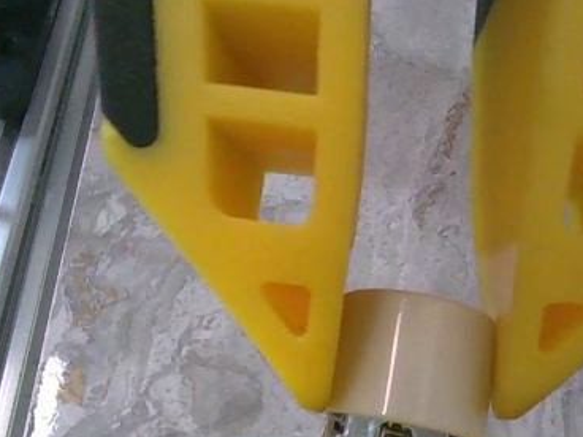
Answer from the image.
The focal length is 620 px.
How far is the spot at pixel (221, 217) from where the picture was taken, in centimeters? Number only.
6.4
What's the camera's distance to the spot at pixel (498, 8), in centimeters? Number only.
8.9
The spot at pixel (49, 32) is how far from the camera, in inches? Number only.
14.8
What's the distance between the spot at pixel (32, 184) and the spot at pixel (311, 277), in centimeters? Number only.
27.7
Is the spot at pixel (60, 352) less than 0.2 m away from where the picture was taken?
no
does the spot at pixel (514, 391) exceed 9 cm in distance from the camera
no
